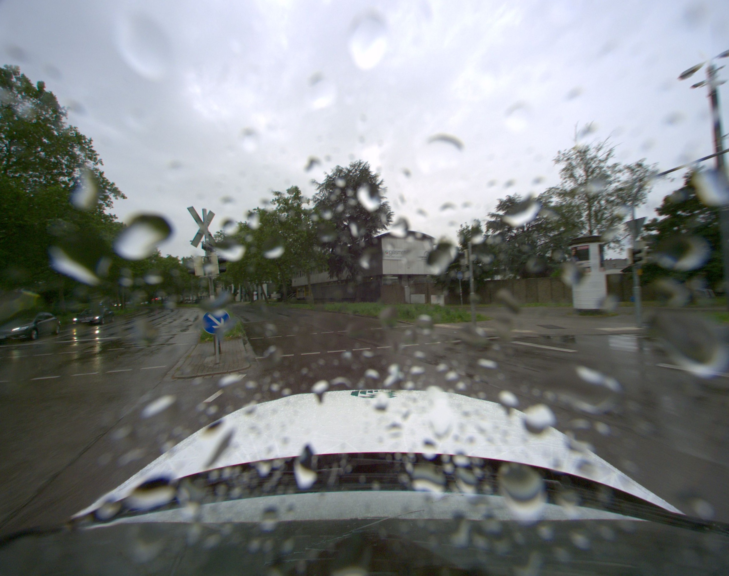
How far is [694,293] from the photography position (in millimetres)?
20815

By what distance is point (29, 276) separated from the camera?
24.8m

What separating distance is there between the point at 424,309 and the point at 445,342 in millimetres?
7225

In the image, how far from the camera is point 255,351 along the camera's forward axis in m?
6.56

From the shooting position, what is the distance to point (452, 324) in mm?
11756

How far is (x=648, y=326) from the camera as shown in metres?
9.72

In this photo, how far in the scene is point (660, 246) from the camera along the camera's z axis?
1820 centimetres

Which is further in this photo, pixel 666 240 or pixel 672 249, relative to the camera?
pixel 666 240

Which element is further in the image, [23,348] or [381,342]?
[23,348]

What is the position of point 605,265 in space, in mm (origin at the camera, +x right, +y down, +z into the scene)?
(12556, -1097, 14487)

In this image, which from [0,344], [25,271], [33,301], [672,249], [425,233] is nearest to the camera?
[0,344]

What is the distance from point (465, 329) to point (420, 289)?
2186cm

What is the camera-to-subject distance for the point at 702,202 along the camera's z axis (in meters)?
16.3

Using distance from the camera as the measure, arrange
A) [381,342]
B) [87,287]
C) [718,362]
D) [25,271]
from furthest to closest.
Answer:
[87,287]
[25,271]
[381,342]
[718,362]

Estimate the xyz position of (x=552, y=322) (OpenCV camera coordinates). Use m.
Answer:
(7.72, 1.51, 11.50)

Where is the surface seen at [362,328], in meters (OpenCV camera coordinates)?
(-0.30, 1.78, 11.62)

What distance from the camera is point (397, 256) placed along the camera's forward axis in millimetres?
36165

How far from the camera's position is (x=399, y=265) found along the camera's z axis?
3630cm

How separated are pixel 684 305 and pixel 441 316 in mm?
16866

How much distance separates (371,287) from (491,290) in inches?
650

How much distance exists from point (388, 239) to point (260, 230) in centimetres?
1863

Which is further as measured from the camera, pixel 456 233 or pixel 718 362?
pixel 456 233

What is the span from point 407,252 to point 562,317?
24191 millimetres
